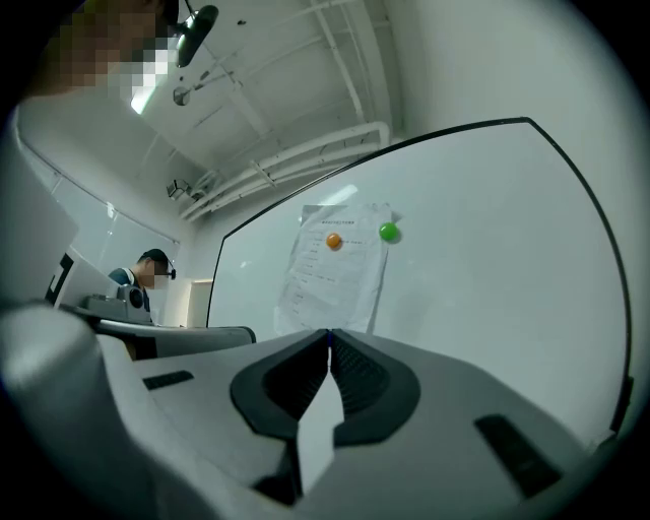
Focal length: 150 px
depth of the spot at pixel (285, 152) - 53.2 in.
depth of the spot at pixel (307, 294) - 11.7 in.
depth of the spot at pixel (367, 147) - 50.2 in.
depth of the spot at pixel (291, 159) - 61.4 in.
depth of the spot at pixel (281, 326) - 11.5 in.
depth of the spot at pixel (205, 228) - 97.1 in.
